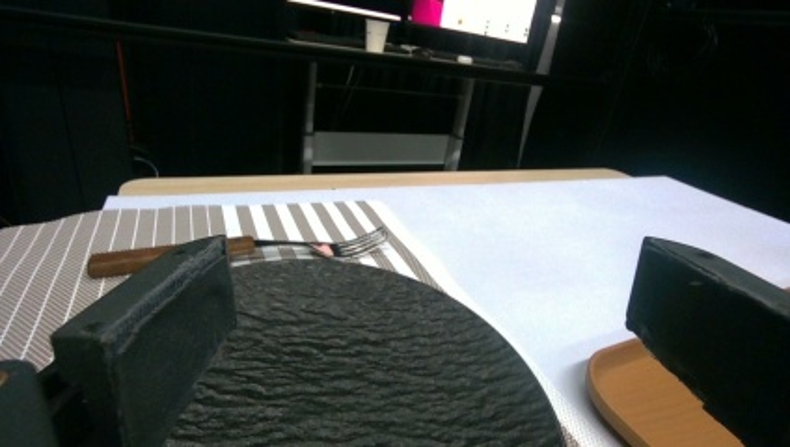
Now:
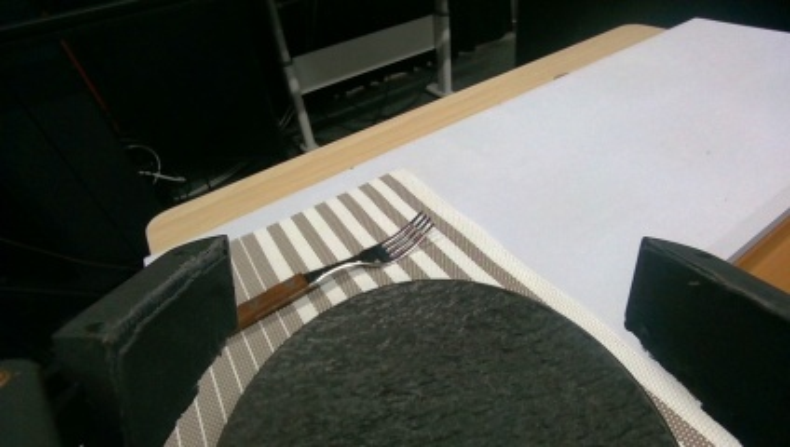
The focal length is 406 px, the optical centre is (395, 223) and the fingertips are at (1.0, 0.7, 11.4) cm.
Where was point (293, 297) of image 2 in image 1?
[235, 253]
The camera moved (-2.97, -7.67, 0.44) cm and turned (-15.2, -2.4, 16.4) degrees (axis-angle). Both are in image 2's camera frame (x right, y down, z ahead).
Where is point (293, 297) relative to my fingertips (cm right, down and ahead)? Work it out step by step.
In image 1: (235, 253)
Lens distortion: small
Corrected for the turn = (235, 253) rotated by (15.2, 2.4, -16.4) degrees = (253, 188)
Shift in y = 188 − 297 = -109 px
Pixels from centre = 188 − 223 = -35 px
Depth = (focal length × move down − pixels from centre × move ahead) / shift = (406 × (-7.67) − (-35) × 0.44) / (-109) = (-3114.02 − (-15.4)) / (-109) = -3098.62 / (-109) = 28.4 cm
Right of the camera = (x − centre x) × depth / focal length = (293 − 395) × 28.4 / 406 = -7.1 cm
Down from the camera = (y − centre y) × depth / focal length = (297 − 223) × 28.4 / 406 = 5.2 cm
From the fingertips = (right, down, depth) − fingertips = (-7.1, 5.2, 28.4) − (1.0, 0.7, 11.4) = (-8.1, 4.5, 17.0) cm
If I closed now, would that point be between the fingertips? no
